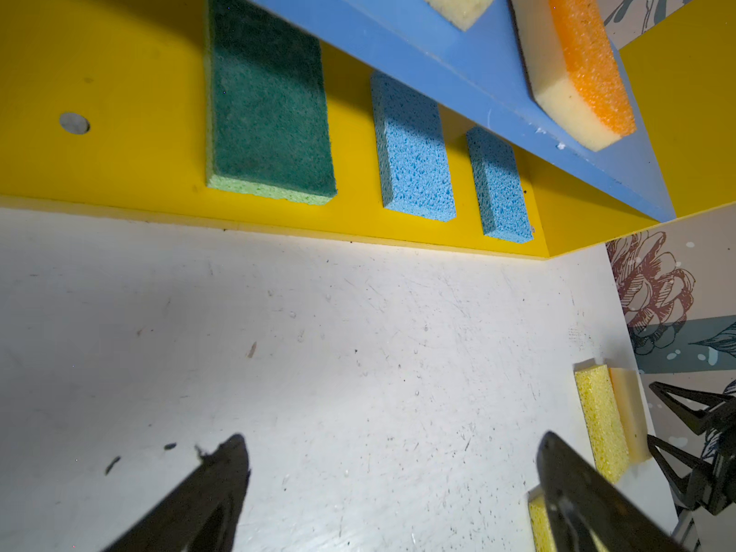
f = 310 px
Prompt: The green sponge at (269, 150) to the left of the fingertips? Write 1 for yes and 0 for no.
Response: 1

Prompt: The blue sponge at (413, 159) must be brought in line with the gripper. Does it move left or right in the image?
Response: left

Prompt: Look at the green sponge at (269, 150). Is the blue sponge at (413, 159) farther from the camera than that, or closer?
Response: farther

